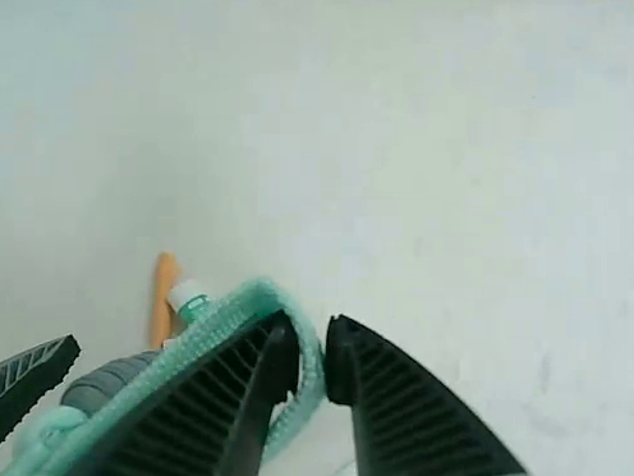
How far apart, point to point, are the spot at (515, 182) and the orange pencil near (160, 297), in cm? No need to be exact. about 21 cm
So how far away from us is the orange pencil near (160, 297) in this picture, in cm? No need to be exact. about 33 cm
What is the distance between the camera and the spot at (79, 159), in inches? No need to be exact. about 14 in
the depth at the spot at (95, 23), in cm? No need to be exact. about 39 cm
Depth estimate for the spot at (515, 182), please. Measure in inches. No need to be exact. about 13 in
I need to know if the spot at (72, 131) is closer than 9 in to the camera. no
